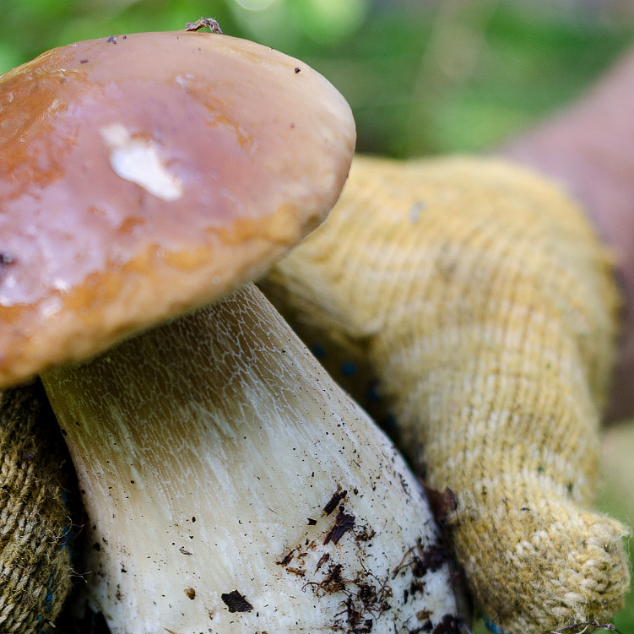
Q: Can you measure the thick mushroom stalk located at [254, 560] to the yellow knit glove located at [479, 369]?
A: around 2.5 inches
